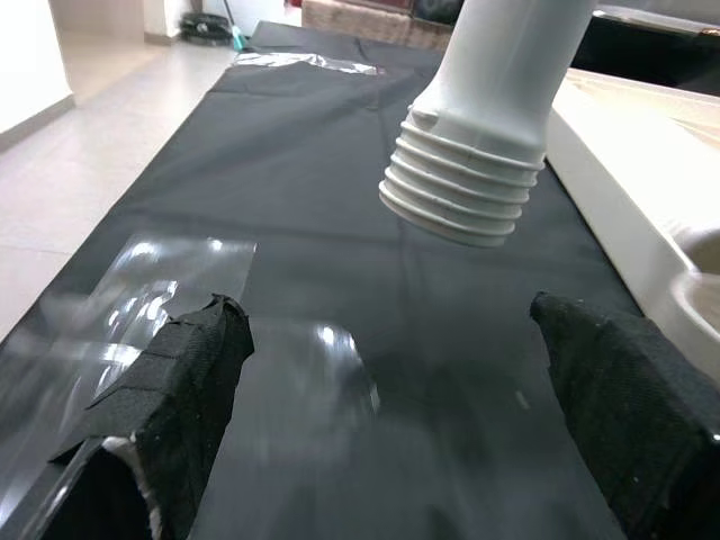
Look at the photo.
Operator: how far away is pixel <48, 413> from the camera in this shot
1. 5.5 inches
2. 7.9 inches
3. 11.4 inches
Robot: 1. 5.5 inches
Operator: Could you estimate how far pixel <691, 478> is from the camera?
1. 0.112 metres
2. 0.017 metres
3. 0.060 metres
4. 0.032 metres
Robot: 3. 0.060 metres
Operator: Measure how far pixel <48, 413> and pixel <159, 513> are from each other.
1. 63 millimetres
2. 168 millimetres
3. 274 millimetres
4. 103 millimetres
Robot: 4. 103 millimetres
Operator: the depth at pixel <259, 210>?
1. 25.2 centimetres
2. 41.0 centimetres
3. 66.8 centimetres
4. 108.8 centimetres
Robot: 1. 25.2 centimetres
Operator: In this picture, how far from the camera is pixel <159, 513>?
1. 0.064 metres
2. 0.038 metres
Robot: 1. 0.064 metres
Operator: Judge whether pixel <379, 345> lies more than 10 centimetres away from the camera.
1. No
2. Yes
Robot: 2. Yes
